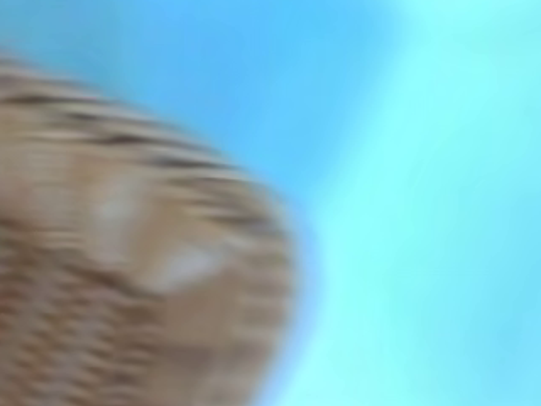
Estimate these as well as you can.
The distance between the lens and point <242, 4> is 0.35 meters.
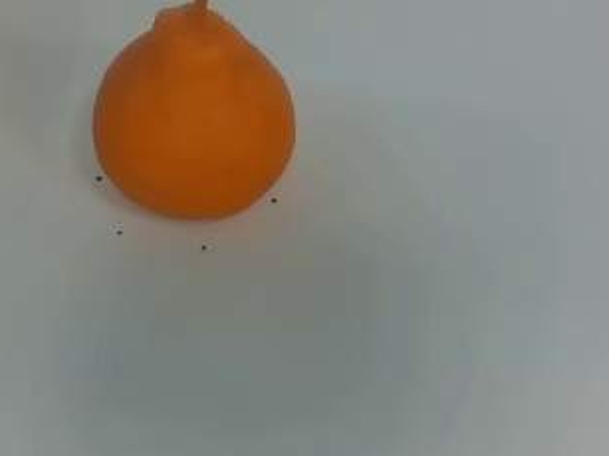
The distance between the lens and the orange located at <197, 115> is 0.46 meters.
